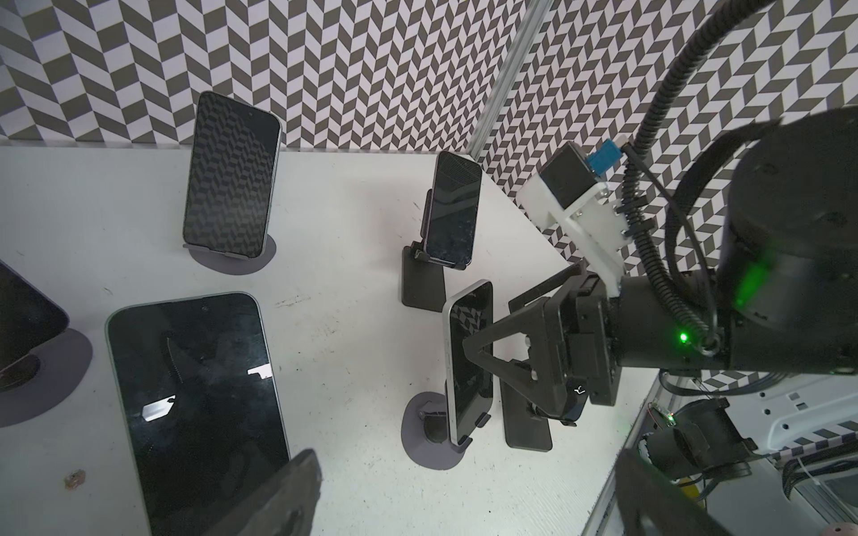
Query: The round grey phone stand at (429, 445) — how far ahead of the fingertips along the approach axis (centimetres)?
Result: 17.0
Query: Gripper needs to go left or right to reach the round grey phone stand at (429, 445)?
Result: left
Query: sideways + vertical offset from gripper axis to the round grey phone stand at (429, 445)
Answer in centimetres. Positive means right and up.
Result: (-2.8, -22.4)
